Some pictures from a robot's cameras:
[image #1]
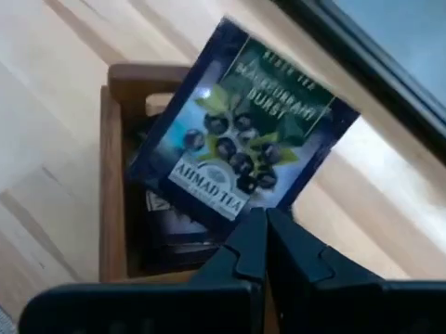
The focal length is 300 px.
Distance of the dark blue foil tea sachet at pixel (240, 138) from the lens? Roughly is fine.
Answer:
Depth: 119 mm.
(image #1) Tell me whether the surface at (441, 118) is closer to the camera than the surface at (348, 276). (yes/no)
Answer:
no
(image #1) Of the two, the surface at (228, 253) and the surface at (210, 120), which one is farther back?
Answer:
It's the surface at (210, 120).
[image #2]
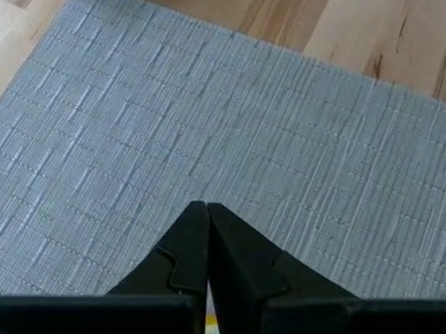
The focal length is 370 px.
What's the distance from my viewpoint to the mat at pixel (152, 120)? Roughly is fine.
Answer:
That's 264 mm.
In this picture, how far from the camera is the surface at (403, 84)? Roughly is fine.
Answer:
The camera is 275 mm from the surface at (403, 84).
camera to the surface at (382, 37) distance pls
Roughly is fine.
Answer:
Looks like 287 mm.
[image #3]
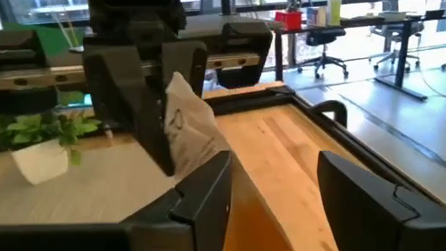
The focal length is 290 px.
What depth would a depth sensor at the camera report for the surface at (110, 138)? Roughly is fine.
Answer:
Roughly 629 mm.
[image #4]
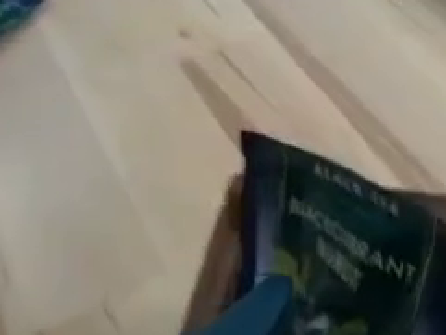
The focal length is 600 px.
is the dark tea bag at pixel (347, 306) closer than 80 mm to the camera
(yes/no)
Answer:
no
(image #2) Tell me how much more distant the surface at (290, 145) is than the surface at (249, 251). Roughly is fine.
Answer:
The surface at (290, 145) is 184 mm farther back.
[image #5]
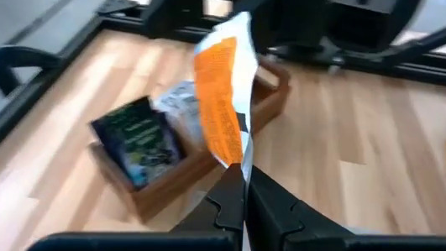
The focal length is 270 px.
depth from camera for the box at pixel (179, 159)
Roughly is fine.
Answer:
Estimated at 295 mm.
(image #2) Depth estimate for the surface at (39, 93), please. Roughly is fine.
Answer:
I'd say 269 mm.
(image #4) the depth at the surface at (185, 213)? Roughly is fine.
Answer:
223 mm, roughly.
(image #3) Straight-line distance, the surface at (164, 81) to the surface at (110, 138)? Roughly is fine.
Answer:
Roughly 488 mm.
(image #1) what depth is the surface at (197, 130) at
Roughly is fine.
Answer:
120 mm from the camera.
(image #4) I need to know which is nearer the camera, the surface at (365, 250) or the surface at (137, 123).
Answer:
The surface at (365, 250) is closest.
